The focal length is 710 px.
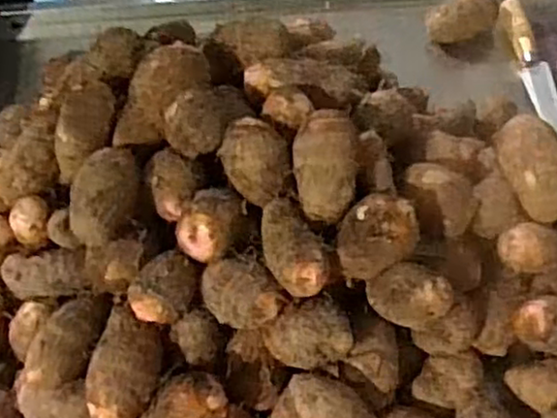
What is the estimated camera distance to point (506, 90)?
28.22 inches

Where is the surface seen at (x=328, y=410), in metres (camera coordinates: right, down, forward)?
(0.031, 0.125, 0.436)

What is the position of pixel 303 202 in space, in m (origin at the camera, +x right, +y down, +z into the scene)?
(0.017, -0.005, 0.481)

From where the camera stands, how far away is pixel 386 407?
18.78 inches

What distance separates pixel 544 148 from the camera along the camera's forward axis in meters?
0.523

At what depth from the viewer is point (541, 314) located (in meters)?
0.488

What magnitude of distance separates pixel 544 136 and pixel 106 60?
0.333 meters

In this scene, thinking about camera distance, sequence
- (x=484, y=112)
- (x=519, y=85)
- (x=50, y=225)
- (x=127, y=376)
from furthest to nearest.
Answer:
1. (x=519, y=85)
2. (x=484, y=112)
3. (x=50, y=225)
4. (x=127, y=376)

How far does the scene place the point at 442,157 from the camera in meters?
0.547

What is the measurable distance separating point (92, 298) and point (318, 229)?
16.5 centimetres

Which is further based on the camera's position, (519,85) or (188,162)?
(519,85)

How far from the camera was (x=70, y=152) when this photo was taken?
520 mm

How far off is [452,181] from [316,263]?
0.445 feet

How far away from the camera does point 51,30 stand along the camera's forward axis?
0.841 metres

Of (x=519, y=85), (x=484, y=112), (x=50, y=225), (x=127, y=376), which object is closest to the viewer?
(x=127, y=376)

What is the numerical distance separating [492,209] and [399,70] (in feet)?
0.895

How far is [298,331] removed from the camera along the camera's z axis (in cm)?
46.7

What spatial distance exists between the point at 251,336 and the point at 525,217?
225mm

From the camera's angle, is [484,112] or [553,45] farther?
[553,45]

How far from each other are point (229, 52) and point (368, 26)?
0.940ft

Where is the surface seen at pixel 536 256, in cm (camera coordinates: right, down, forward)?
(19.1, 3.5, 51.5)

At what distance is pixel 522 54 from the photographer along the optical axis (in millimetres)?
733
